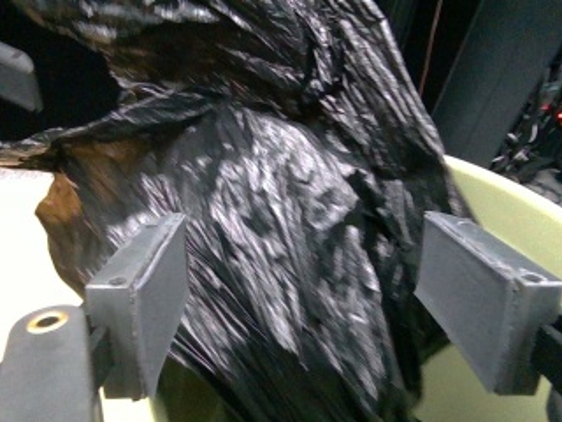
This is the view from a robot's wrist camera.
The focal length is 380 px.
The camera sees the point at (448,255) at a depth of 88 mm.
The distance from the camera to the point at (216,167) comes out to 149 mm.
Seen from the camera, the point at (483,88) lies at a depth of 1392 mm.
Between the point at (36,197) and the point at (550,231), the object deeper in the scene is the point at (36,197).
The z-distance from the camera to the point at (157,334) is 74 mm.
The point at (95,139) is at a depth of 154 mm.
